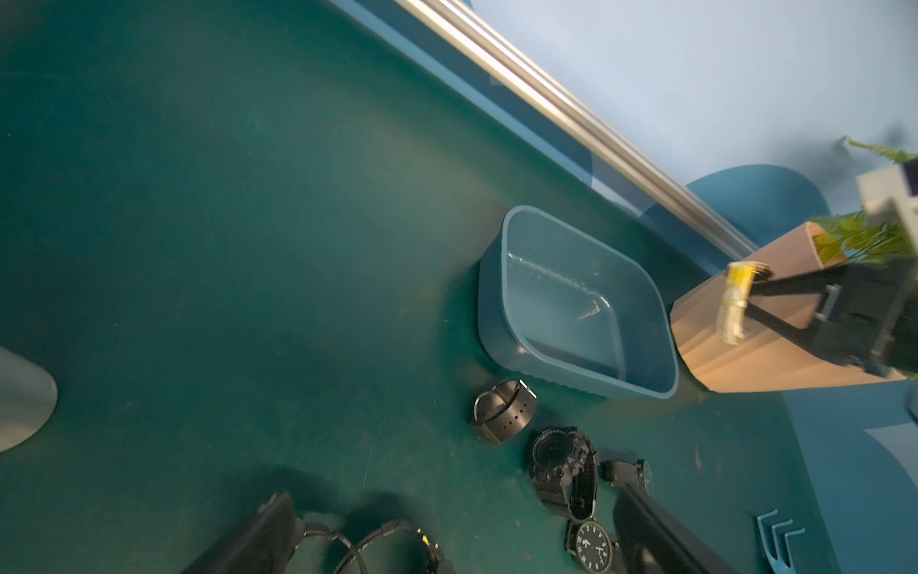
**Question:** left shift needed to align gripper with the blue-grey storage box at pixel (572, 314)?
**Answer:** no

**Question:** How far is the blue-grey storage box from me, looking through this camera?
**Answer:** 15.3 in

**Question:** How far to go forward till I'm level with the black watch at pixel (562, 453)?
**Answer:** 5.0 in

**Question:** Please say whether the black watch at pixel (562, 453) lies to the right of the robot's hand.
**Answer:** yes

